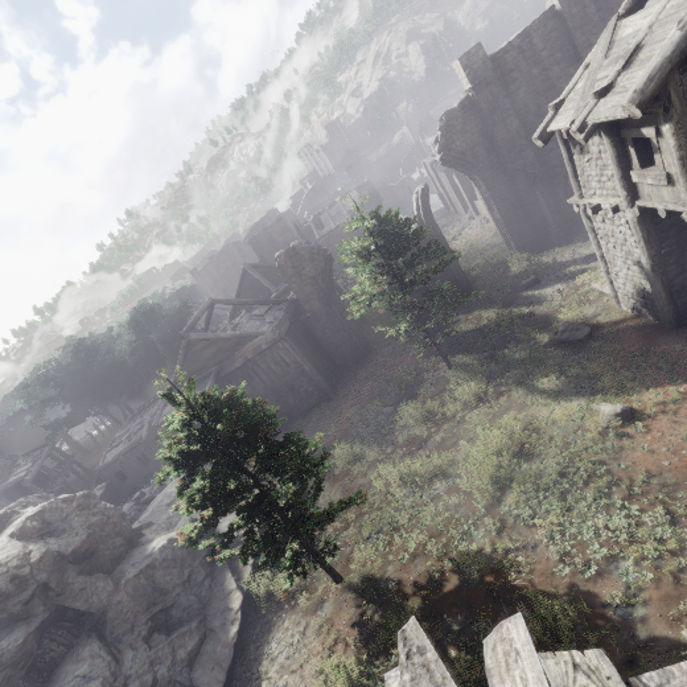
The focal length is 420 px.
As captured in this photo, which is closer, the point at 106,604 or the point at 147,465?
the point at 106,604

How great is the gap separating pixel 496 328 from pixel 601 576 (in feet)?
44.0

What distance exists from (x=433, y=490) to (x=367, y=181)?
51206 mm

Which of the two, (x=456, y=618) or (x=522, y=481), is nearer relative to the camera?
(x=456, y=618)

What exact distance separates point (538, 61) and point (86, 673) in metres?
32.4

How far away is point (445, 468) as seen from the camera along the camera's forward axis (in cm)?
1464

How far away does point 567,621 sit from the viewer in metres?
8.52

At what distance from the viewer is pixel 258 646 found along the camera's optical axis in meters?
12.1

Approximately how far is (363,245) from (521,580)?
12.5 m

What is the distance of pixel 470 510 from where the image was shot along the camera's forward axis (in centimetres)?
1256

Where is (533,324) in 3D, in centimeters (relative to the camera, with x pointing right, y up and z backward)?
(845, 79, -1987)

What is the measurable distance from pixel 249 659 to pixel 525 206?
2649cm

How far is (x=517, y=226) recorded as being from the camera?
88.6 ft

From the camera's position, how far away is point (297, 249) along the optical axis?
25476 millimetres

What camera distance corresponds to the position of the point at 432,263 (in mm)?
27188

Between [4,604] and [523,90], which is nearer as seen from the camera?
[4,604]

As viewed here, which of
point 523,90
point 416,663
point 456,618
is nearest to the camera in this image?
point 416,663

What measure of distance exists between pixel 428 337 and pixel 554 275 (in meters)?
8.28

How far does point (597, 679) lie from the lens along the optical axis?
314cm

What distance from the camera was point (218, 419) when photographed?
1107cm

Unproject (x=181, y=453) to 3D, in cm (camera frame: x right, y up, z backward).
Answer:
(-406, -276, -1011)

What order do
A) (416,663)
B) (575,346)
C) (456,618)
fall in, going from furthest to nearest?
(575,346), (456,618), (416,663)

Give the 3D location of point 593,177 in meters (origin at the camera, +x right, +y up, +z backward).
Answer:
(8.05, 5.33, -14.78)
